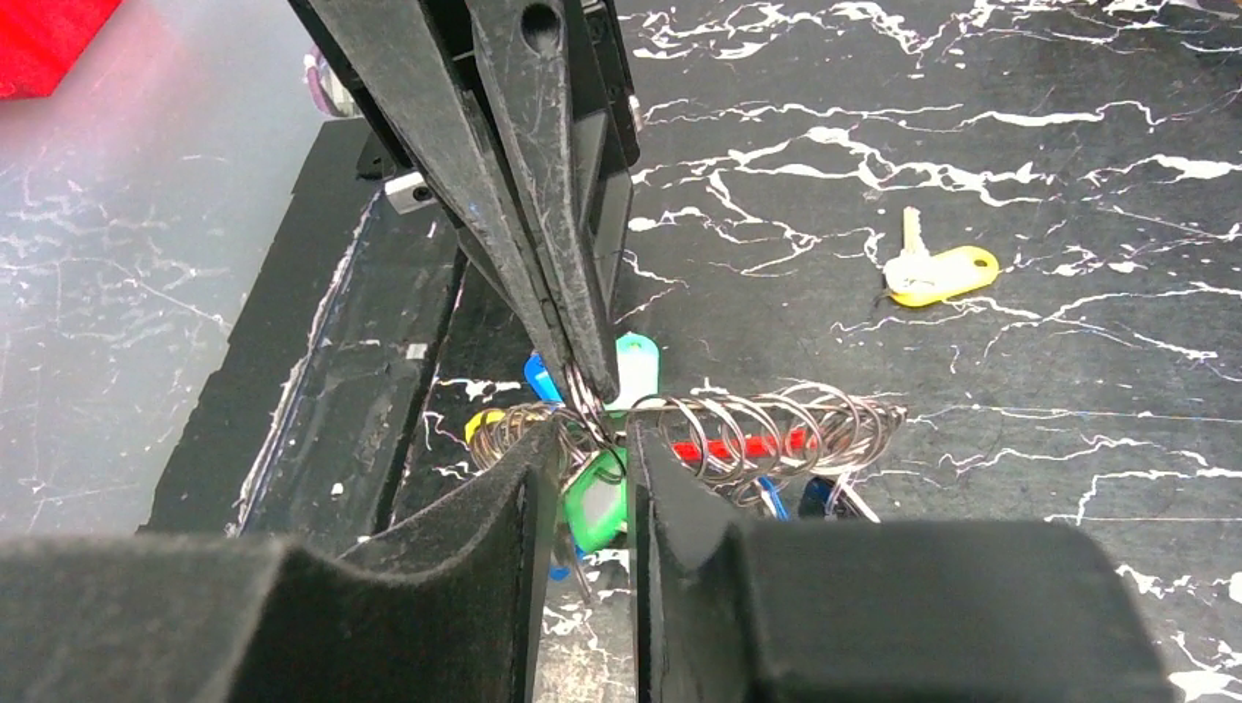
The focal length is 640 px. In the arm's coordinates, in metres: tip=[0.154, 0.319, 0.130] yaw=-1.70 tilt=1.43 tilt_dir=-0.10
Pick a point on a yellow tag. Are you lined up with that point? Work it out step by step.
Yellow tag: at (968, 267)
Spot straight below the gripper: (588, 433)
Error right in the picture ≈ 0.146 m
Error up in the picture ≈ 0.115 m
Picture right, in the arm's axes = (cos(yaw), sin(yaw)) = (cos(-1.70), sin(-1.70)) = (-0.129, -0.992)
Picture up, in the arm's axes = (-sin(yaw), cos(yaw)) = (0.992, -0.129)
Move = error right × picture right + error up × picture up = 0.146 × (-0.129, -0.992) + 0.115 × (0.992, -0.129) = (0.095, -0.160) m
New position = tip + move = (0.154, 0.319) + (0.095, -0.160) = (0.249, 0.159) m
Length of the move = √(0.095² + (-0.160)²) = 0.186 m
Lined up (within 0.02 m)? 0.186 ≥ 0.02, so no
